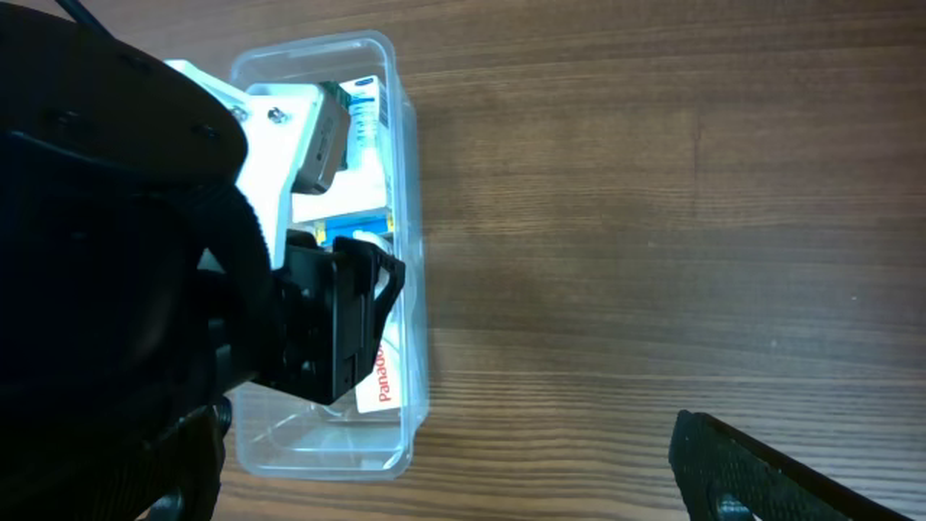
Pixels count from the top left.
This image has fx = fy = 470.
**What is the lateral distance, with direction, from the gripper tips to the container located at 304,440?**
Left by 13 centimetres

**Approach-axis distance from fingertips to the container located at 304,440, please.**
21 centimetres

